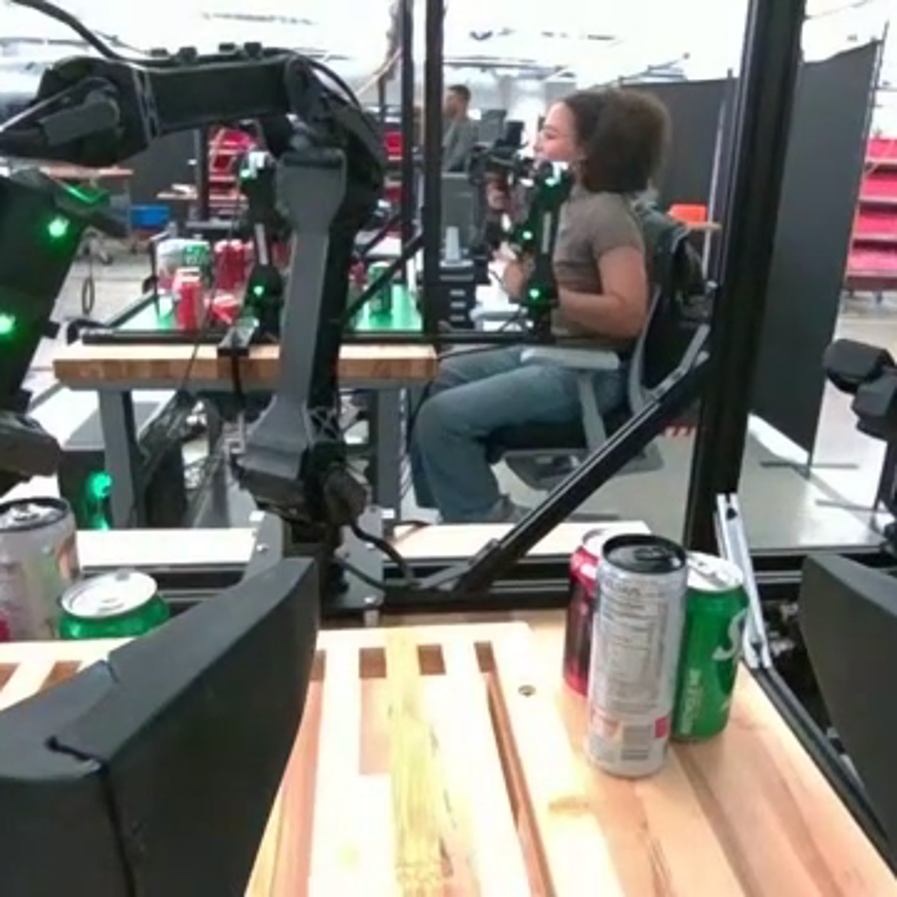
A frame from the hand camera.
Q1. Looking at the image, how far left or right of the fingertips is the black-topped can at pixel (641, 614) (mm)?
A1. Looks like 81 mm to the right.

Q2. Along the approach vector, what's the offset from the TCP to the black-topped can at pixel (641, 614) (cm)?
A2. That'd be 34.6 cm.

